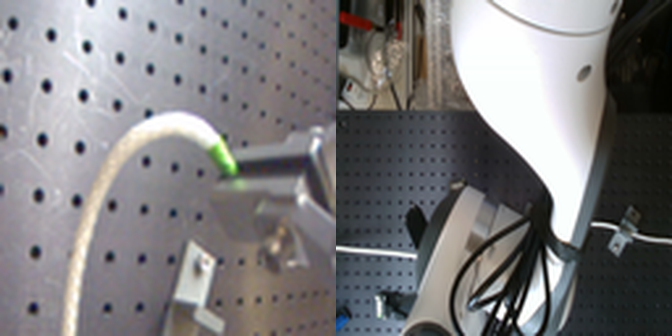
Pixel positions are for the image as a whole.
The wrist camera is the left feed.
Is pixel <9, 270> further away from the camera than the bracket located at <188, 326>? no
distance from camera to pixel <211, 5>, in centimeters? 31.4 centimeters from the camera.
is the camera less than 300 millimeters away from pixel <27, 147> yes
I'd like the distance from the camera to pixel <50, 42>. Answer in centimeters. Pixel <50, 42> sits about 22.6 centimeters away.
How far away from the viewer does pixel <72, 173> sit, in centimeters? 23.1 centimeters, roughly.
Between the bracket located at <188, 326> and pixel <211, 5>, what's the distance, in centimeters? My estimate is 19.2 centimeters.
